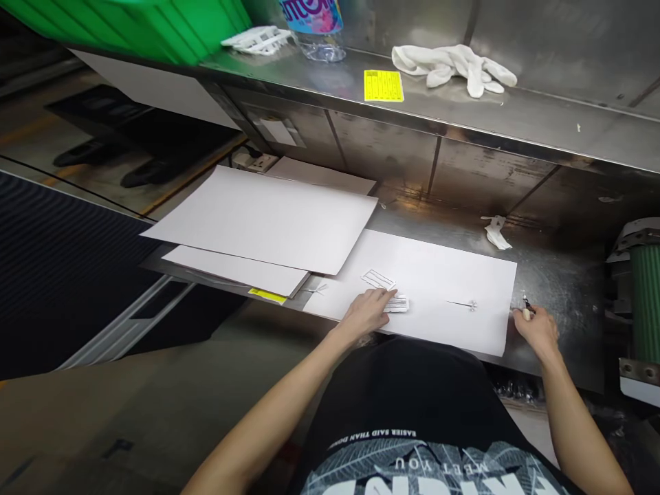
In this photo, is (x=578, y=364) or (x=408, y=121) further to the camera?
(x=578, y=364)

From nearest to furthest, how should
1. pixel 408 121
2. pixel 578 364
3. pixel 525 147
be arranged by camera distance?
pixel 525 147
pixel 408 121
pixel 578 364

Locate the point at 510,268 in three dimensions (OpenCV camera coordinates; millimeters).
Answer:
(472, 80, 467)

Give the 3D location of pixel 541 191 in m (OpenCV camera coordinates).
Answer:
(0.485, -0.186, 0.381)

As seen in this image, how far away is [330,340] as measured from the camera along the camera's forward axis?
40.9 centimetres

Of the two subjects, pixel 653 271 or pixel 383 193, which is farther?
pixel 383 193

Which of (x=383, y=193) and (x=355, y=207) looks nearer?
(x=355, y=207)

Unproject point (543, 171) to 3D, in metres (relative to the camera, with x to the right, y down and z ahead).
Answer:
(0.427, -0.219, 0.331)

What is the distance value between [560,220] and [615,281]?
0.273m

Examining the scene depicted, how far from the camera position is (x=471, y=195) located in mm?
527

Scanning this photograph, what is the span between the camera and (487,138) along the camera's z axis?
23.1cm

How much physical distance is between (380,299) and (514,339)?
0.357 meters

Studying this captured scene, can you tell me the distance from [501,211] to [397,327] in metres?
0.529

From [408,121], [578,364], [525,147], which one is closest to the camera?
[525,147]

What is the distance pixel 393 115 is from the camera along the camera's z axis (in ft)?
0.937

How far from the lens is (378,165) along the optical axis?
0.606m

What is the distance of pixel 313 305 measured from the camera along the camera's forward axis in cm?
59.0

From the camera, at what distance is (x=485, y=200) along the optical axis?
51.6 cm

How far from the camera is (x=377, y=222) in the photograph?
643 mm

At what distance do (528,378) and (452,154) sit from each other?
0.813m

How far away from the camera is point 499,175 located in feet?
1.332

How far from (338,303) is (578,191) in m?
0.670

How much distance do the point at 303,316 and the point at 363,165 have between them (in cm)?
106.3
